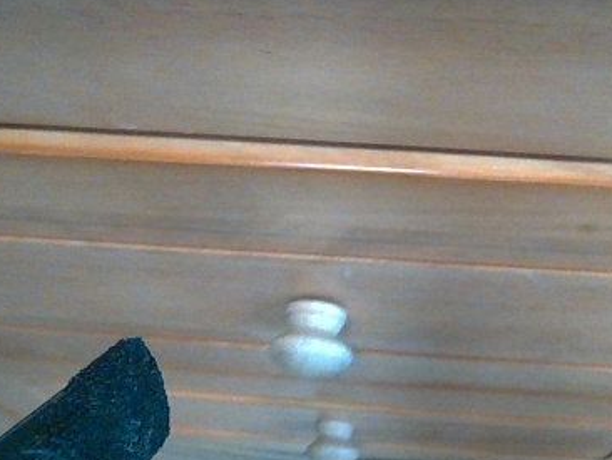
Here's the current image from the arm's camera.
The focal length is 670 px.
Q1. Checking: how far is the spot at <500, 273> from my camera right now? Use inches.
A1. 7 inches

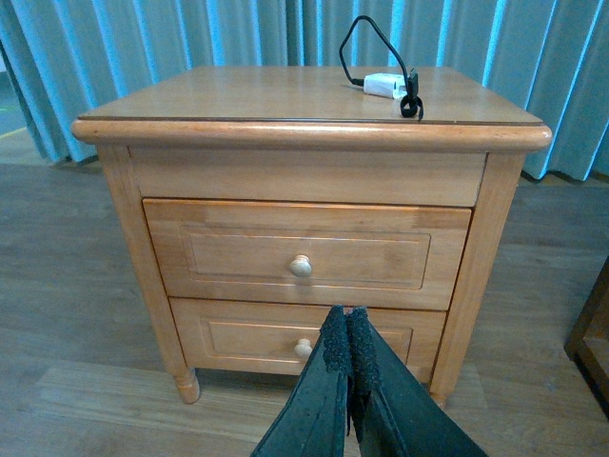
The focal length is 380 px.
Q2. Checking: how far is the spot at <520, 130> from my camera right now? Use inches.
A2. 14 inches

